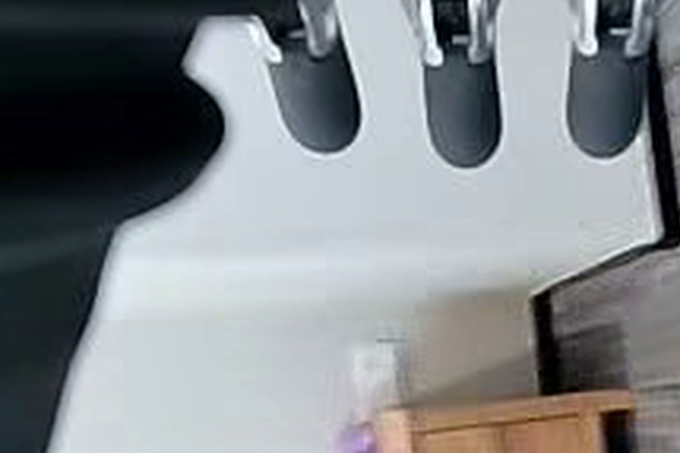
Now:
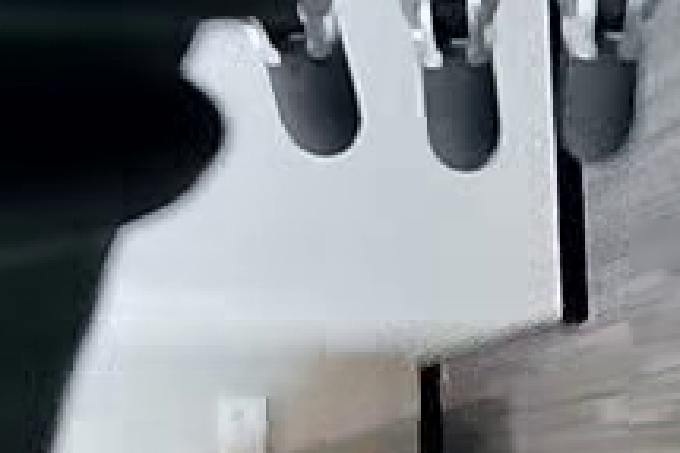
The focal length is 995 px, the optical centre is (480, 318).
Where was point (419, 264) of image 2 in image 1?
[517, 204]
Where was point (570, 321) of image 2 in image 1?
[669, 243]
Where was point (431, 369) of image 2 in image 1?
[543, 301]
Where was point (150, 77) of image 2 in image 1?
on the gripper
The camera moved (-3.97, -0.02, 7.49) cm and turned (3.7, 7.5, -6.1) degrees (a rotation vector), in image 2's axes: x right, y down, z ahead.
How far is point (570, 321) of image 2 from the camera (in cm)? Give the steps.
Match in image 1: (669, 243)
Lens distortion: small
With the camera's turn undone = (669, 243) rotated by (-3.7, -7.5, 6.1) degrees = (540, 321)
Parallax in x = 540 - 570 = -30 px
Pixels from centre = 540 - 480 = 60 px
Depth = (focal length * move right - pixels from centre * move ahead) / parallax = (995 * (-3.97) - 60 * 7.49) / (-30) = (-3950.15 - 449.4) / (-30) = -4399.55 / (-30) = 146.7 cm
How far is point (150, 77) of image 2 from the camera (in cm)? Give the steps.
Match in image 1: it moves with the camera, so can't triangulate
Depth by eye ~ 8.3 cm
